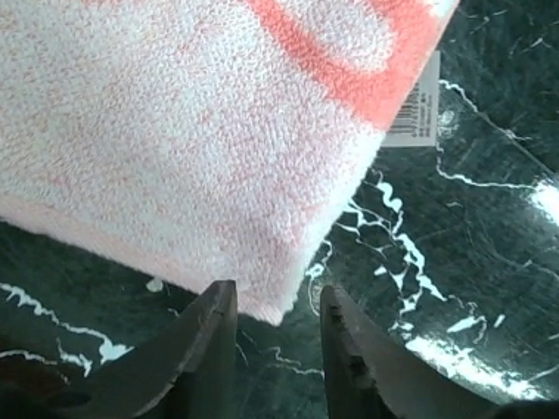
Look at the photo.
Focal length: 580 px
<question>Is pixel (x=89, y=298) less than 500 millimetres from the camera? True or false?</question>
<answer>True.</answer>
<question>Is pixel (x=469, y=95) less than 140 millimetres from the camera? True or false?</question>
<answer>False.</answer>
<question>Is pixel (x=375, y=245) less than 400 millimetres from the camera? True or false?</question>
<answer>True.</answer>
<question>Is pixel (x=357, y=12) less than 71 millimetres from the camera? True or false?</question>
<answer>False.</answer>
